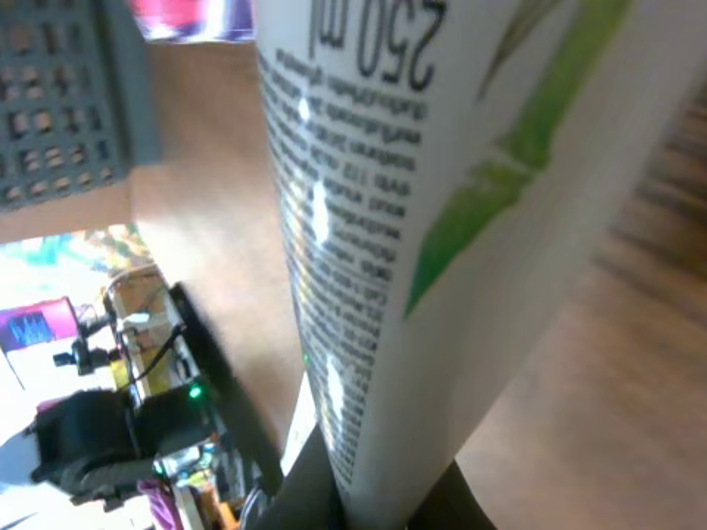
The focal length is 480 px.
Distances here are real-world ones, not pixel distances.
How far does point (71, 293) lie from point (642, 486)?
2.755 meters

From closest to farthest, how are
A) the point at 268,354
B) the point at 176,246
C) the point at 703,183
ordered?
the point at 703,183 → the point at 268,354 → the point at 176,246

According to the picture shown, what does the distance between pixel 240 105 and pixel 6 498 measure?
38.5 cm

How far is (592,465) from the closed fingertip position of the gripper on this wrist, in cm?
7.3

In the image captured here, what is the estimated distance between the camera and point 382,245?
46mm

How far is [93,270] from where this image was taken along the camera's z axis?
2.543 meters

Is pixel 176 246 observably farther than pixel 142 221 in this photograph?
No

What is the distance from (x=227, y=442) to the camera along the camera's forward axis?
0.453 metres

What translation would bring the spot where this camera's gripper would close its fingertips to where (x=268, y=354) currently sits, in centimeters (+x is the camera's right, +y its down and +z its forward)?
(-6.7, 3.3, 26.9)

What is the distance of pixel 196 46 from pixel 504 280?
351 mm

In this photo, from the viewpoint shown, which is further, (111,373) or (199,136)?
(111,373)

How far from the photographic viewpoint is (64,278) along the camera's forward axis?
248.9cm

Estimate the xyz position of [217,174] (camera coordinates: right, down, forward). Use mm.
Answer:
(-104, -70, 370)

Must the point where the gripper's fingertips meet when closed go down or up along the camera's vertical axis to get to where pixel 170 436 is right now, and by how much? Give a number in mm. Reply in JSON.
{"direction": "down", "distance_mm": 130}

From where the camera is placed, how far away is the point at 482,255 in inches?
1.79

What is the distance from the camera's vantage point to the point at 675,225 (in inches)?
3.71

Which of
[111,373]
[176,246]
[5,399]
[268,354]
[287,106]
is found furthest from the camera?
[5,399]

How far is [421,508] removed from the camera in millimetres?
61

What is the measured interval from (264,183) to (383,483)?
24.5 centimetres

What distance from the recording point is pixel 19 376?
224.0cm

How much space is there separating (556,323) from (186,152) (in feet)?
1.284

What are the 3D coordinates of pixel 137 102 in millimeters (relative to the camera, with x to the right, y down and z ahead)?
(-226, -171, 506)

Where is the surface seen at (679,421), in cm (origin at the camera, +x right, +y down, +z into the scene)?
(7.3, 3.5, 10.3)

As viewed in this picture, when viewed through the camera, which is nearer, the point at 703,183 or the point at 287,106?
the point at 287,106

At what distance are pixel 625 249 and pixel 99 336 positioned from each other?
2.373 metres

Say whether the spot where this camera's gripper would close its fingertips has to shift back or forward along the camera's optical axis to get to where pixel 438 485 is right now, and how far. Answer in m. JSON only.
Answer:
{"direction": "back", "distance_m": 0.030}

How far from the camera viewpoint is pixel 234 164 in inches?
12.82
